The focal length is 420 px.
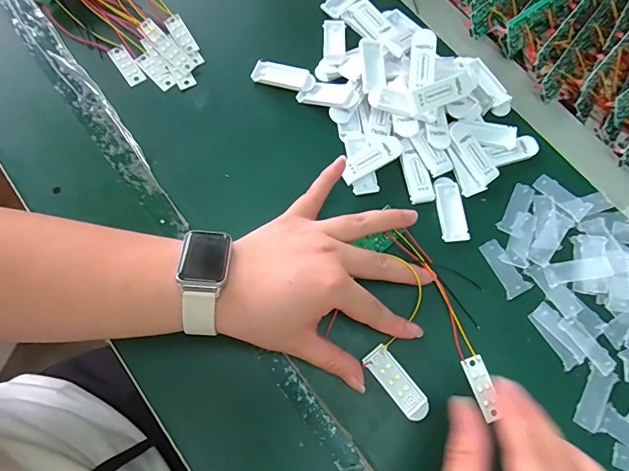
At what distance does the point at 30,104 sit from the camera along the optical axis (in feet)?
1.22

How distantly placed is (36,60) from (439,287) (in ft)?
1.37

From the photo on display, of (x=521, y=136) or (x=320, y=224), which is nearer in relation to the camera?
(x=320, y=224)

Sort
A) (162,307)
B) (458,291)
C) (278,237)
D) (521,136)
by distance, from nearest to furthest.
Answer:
(162,307) < (278,237) < (458,291) < (521,136)

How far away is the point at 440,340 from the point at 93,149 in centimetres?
33.0

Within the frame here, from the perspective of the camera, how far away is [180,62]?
1.259ft

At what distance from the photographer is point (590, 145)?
385mm

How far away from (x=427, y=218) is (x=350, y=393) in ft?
0.51

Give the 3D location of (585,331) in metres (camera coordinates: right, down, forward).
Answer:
(0.209, 0.074, 0.321)

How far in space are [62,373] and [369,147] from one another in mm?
386

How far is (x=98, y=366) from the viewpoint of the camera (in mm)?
442

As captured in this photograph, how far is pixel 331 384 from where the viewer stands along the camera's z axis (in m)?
0.31

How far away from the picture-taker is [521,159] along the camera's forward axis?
36.7cm

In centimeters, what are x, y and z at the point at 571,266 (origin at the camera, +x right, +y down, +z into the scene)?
(20.6, 2.5, 33.4)

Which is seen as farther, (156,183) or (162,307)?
(156,183)

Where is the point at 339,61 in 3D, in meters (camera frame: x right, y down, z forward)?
(0.023, -0.160, 0.382)

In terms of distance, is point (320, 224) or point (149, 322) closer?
point (149, 322)

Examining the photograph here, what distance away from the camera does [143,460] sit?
356 millimetres

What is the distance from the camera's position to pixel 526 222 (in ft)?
1.15

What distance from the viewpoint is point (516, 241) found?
0.35 m

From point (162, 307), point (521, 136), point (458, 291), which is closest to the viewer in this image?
point (162, 307)

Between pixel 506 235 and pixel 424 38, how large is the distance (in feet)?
0.59

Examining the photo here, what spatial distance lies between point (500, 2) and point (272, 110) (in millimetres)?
243
